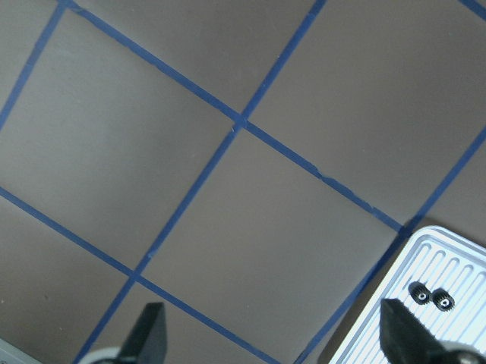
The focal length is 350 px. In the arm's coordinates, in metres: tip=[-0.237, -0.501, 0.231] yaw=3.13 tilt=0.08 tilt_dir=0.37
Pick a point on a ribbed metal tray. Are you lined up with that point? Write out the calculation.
Ribbed metal tray: at (456, 262)
Going straight down, the gripper lands at: (271, 203)
Gap right in the picture ≈ 0.203 m
Gap up in the picture ≈ -0.069 m
Picture right, in the arm's axes = (cos(yaw), sin(yaw)) = (cos(3.13), sin(3.13)) = (-1.000, 0.012)
Picture up, in the arm's axes = (-sin(yaw), cos(yaw)) = (-0.012, -1.000)
Move = gap right × picture right + gap up × picture up = 0.203 × (-1.000, 0.012) + (-0.069) × (-0.012, -1.000) = (-0.202, 0.071) m
Goal = tip + move = (-0.237, -0.501) + (-0.202, 0.071) = (-0.439, -0.430) m
Distance to move = √((-0.202)² + 0.071²) = 0.214 m
Lined up (within 0.02 m)? 0.214 ≥ 0.02, so no
